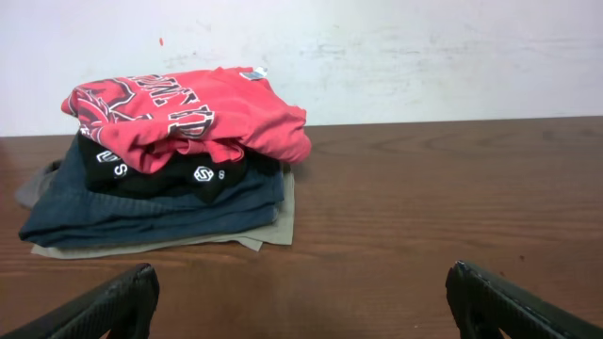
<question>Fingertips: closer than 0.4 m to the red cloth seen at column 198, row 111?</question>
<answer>Yes.</answer>
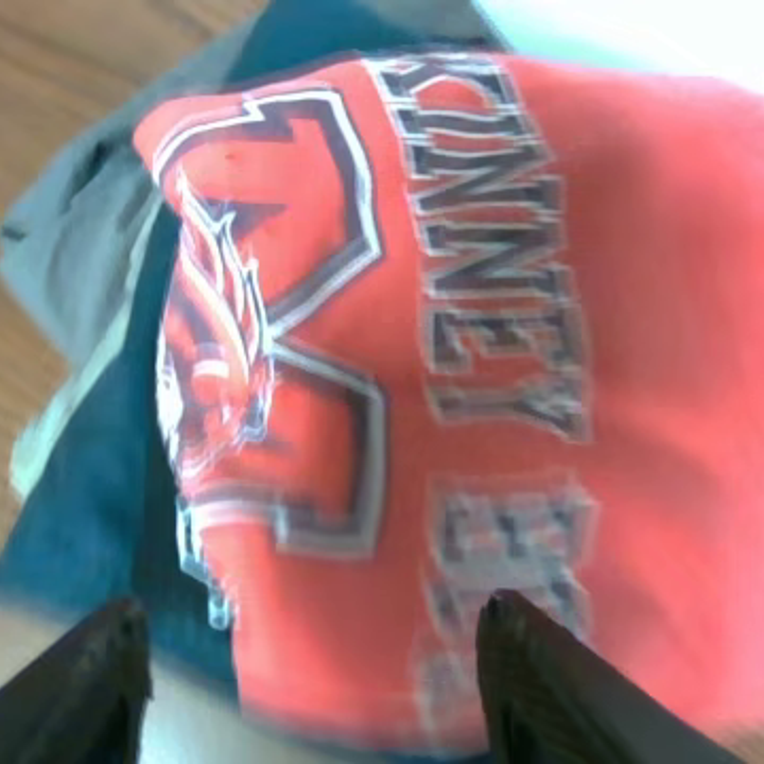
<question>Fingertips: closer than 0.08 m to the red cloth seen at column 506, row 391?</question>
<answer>No.</answer>
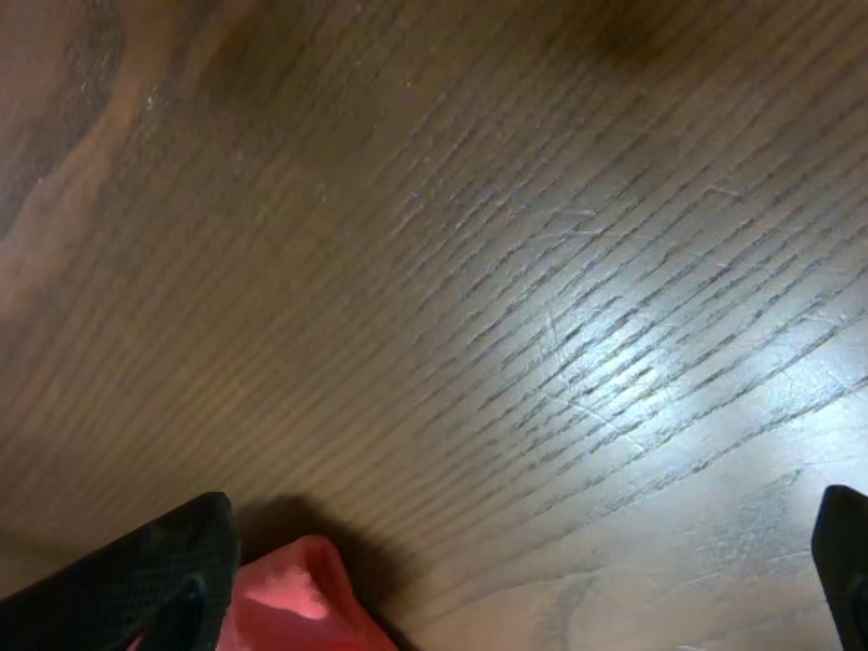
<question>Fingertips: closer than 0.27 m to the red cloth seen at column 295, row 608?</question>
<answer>Yes.</answer>
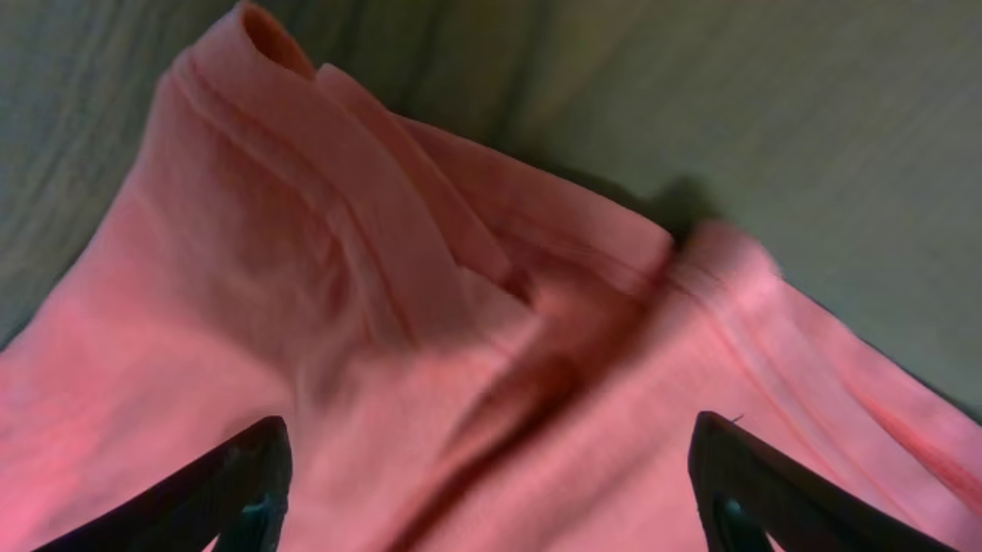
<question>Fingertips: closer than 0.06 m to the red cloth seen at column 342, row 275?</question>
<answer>Yes.</answer>
